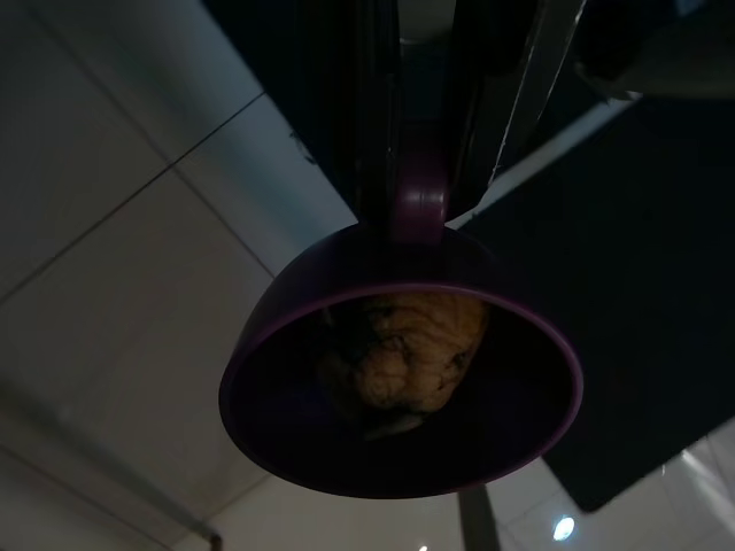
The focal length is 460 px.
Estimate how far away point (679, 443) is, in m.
1.083
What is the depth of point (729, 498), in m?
1.207
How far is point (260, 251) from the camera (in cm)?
75.6
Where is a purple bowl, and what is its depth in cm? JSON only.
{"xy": [517, 401], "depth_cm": 13.6}
